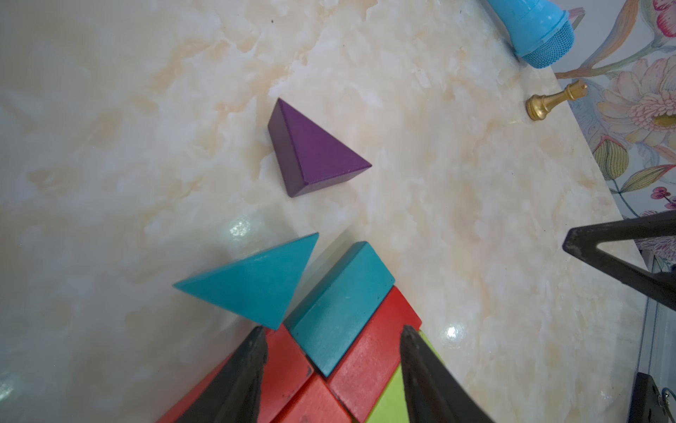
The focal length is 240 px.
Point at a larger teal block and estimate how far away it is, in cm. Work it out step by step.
Pixel: (325, 323)
Opposite edges: (304, 350), (383, 263)
Span in pixels = √((383 - 304)² + (350 - 263)²) = 118 px
True span ≈ 6.0 cm
Distance = focal length · true span / span in pixels = 240 · 6.0 / 118 = 12.2 cm
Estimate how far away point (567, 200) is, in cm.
29.0
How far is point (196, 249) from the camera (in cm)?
11.1
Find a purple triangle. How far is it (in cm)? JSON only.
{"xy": [318, 162], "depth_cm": 11.4}
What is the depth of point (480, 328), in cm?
18.6
